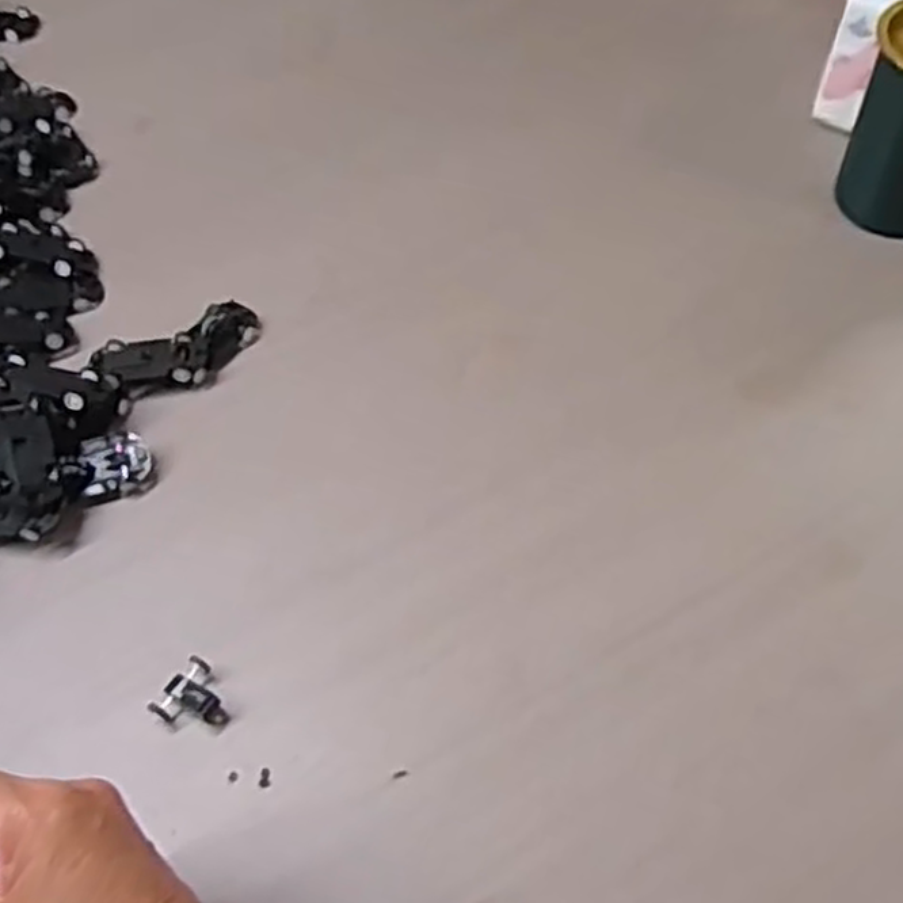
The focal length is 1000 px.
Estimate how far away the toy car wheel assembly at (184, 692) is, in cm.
45.2
